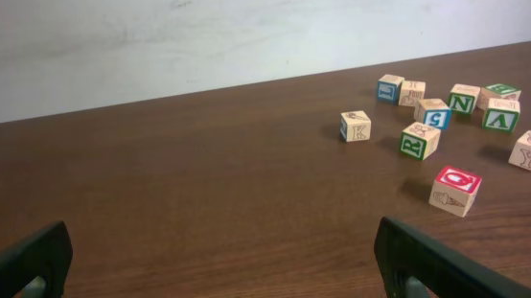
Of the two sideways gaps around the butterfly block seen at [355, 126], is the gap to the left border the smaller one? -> no
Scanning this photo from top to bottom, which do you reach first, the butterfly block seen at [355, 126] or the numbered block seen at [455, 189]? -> the butterfly block
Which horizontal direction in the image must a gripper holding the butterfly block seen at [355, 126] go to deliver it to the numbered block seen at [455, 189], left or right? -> right
